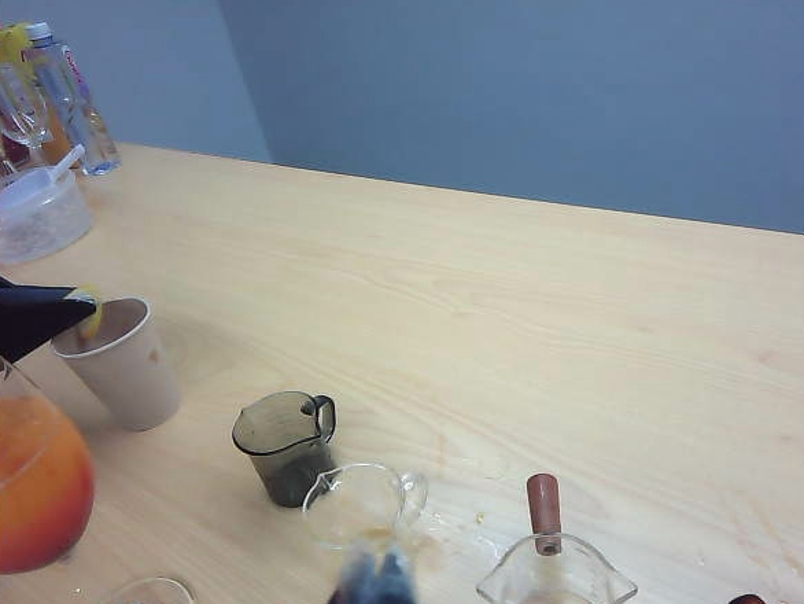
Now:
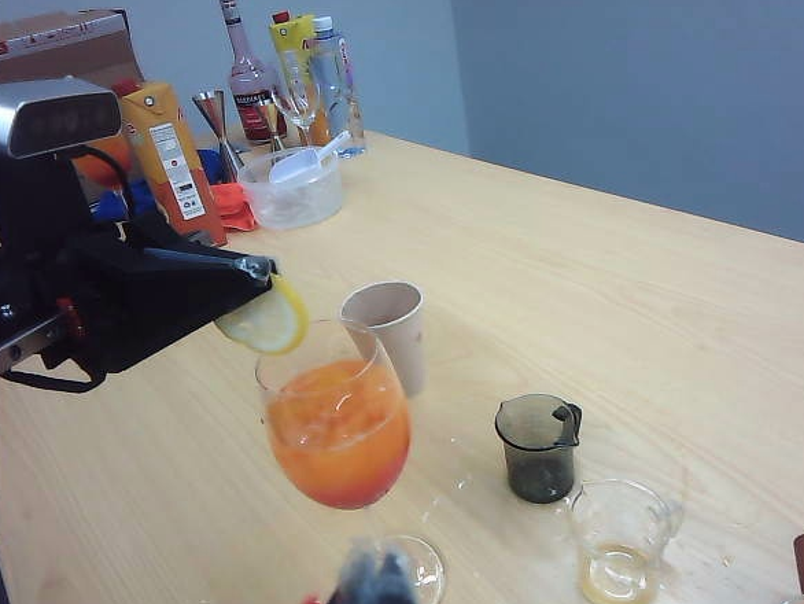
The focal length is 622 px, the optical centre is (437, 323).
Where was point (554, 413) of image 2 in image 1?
[302, 409]
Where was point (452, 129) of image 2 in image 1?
[244, 136]
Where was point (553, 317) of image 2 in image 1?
[318, 310]
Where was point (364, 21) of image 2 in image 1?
[121, 30]
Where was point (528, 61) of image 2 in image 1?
[307, 59]
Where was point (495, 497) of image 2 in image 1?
[254, 511]
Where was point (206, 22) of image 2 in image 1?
out of view
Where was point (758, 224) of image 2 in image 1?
[542, 194]
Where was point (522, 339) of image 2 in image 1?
[286, 338]
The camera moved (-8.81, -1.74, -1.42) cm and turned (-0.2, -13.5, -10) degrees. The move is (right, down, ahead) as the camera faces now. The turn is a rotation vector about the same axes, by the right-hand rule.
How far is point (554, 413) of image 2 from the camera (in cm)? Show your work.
Same point in image 1: (302, 409)
Lens distortion: small
With the camera's turn undone = (302, 409) rotated by (0.2, 13.5, 10) degrees = (438, 393)
Disparity in x = 438 - 554 = -116 px
Pixels from centre = 438 - 437 = 1 px
Depth = (focal length · move right - pixels from centre · move ahead) / disparity = (622 · (-8.81) - 1 · (-1.42)) / (-116) = (-5479.82 - (-1.42)) / (-116) = -5478.4 / (-116) = 47.2 cm
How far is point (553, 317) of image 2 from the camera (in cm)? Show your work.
Same point in image 1: (318, 310)
Lens distortion: small
With the camera's turn undone = (318, 310) rotated by (0.2, 13.5, 10) degrees = (469, 301)
Disparity in x = 469 - 553 = -84 px
Pixels from centre = 469 - 437 = 32 px
Depth = (focal length · move right - pixels from centre · move ahead) / disparity = (622 · (-8.81) - 32 · (-1.42)) / (-84) = (-5479.82 - (-45.44)) / (-84) = -5434.38 / (-84) = 64.7 cm
